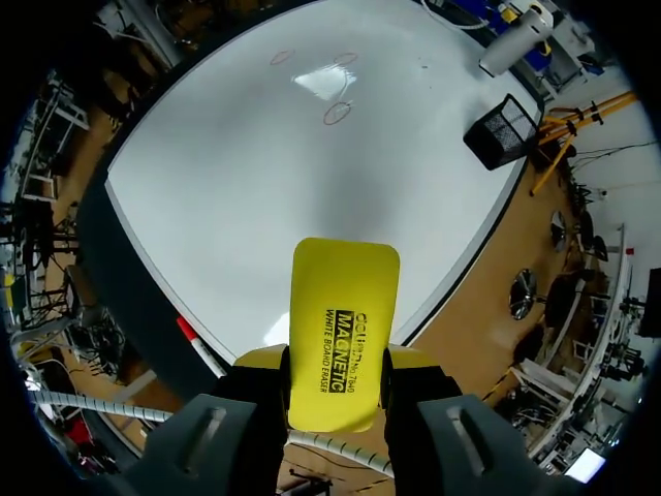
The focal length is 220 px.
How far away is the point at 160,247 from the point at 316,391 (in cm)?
29.1

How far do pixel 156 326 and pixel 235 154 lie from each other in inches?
11.27

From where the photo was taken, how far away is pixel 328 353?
99mm

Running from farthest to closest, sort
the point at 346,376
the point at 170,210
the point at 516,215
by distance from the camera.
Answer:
the point at 516,215 → the point at 170,210 → the point at 346,376

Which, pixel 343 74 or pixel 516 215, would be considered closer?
pixel 343 74

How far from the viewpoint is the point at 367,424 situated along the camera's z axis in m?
0.101

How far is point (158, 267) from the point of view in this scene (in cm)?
23.9

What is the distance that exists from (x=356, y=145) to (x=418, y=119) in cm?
11.1

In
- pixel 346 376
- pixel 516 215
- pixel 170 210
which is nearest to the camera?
pixel 346 376

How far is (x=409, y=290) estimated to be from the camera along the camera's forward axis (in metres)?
0.263

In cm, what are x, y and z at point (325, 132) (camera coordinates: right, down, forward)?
(-1.3, -15.6, 25.2)

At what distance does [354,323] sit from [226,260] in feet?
0.681

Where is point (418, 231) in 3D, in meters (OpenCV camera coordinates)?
(0.105, -0.027, 0.262)

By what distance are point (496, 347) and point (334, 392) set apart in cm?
36.7

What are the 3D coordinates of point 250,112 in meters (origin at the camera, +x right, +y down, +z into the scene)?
(-0.121, -0.199, 0.245)

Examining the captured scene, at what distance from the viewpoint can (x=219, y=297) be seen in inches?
9.69

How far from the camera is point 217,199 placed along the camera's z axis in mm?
244

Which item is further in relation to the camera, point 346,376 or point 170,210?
point 170,210

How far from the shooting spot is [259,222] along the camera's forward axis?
24.9cm

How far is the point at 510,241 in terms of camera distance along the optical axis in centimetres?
28.6

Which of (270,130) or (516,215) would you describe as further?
(516,215)

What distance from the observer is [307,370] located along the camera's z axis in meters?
0.099

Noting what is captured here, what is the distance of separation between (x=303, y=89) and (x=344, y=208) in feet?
0.633
